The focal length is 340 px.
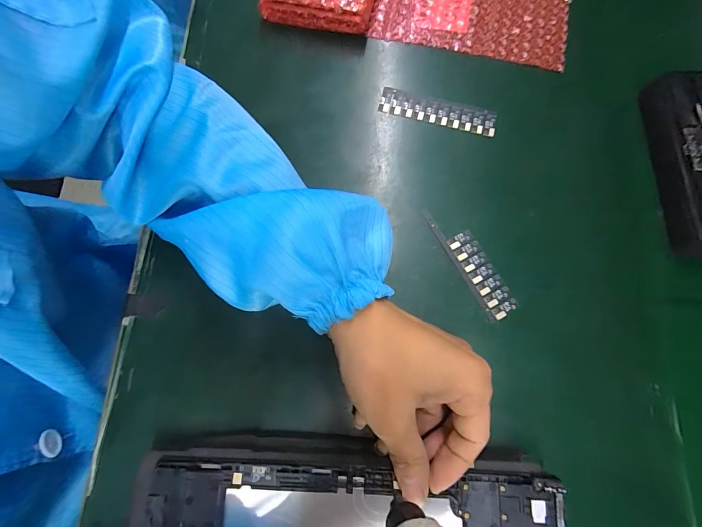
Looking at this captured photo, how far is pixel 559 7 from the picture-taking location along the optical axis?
0.319 metres

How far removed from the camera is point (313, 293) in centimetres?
17.3

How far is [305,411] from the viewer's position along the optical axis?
247 mm

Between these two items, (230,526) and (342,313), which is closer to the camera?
(342,313)

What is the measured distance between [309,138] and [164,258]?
149 millimetres

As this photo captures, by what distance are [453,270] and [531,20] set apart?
0.254 m

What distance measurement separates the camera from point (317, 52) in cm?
31.5

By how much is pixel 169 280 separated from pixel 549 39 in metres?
0.387

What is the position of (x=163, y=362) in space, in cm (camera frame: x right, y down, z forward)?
(-13.6, 7.2, 24.7)

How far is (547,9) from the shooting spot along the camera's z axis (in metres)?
0.319

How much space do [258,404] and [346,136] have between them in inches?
8.70

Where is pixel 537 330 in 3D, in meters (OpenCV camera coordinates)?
(0.142, 0.050, 0.258)

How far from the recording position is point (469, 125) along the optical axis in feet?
0.951

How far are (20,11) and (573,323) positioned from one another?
38.1cm

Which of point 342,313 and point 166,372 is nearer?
point 342,313

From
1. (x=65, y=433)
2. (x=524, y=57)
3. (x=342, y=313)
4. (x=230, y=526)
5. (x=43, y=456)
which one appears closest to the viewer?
(x=342, y=313)

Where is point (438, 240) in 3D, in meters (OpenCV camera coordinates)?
(0.068, -0.018, 0.264)

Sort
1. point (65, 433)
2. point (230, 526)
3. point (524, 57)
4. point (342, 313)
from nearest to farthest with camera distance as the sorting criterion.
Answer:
point (342, 313) < point (230, 526) < point (65, 433) < point (524, 57)

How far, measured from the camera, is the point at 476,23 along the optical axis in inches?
12.32

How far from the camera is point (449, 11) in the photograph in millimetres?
314

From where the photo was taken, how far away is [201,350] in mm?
252

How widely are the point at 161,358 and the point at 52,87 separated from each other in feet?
0.574
